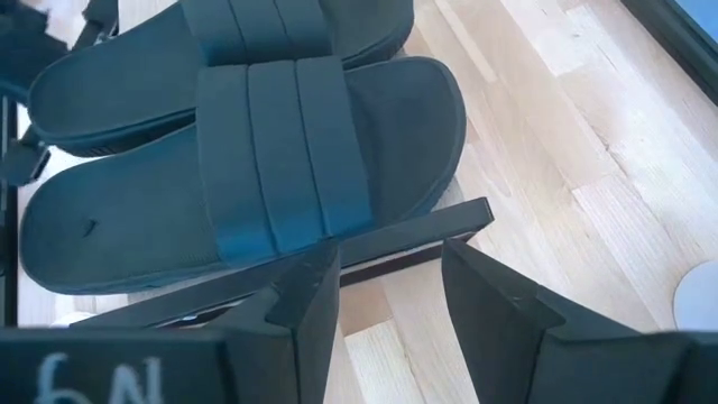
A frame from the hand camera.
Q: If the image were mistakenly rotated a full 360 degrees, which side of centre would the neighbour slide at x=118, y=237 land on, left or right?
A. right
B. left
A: B
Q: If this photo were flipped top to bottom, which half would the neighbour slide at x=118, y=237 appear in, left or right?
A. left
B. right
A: A
